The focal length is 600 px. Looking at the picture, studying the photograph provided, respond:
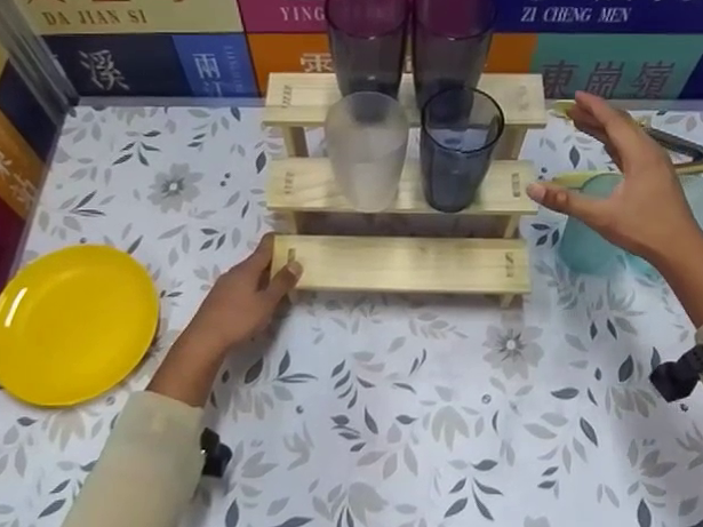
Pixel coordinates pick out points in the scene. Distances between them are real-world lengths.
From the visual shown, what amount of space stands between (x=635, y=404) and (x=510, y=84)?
38.0cm

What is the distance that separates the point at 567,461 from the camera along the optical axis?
2.105ft

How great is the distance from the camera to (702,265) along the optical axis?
18.76 inches

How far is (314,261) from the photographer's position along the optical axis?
2.294ft

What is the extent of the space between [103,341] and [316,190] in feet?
0.978

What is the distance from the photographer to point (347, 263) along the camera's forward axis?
0.696 m

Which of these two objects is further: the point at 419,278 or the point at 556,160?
the point at 556,160

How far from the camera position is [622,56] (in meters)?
0.838

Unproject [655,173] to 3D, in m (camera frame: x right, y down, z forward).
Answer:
(0.253, -0.075, 0.500)

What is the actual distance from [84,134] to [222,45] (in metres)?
0.239

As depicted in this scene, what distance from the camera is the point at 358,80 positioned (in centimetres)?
59.3

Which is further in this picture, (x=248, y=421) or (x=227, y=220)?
(x=227, y=220)

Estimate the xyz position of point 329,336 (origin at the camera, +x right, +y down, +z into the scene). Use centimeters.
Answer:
(-2.6, 8.6, 71.6)

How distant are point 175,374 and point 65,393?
0.671ft

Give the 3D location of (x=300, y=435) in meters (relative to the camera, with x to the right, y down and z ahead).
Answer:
(-0.057, 0.190, 0.665)

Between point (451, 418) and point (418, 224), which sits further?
point (418, 224)

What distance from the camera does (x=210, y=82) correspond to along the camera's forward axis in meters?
0.907

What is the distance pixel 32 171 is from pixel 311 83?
1.587ft

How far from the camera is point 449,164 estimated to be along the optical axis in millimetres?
631

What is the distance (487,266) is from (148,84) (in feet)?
1.919

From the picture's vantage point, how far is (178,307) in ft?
2.436
